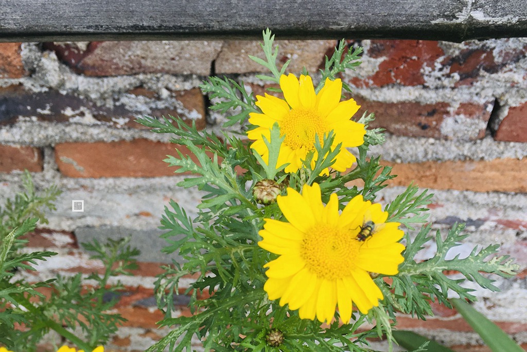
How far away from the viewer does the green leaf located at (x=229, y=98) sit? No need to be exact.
28 cm
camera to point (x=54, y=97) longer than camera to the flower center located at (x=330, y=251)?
yes
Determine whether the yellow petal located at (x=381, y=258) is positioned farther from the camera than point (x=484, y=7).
no
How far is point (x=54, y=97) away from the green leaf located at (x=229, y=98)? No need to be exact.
13 cm
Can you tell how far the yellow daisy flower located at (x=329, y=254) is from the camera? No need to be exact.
22 cm
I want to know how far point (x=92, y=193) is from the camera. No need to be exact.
40 cm
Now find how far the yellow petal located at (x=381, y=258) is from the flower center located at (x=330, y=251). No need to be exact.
2 cm
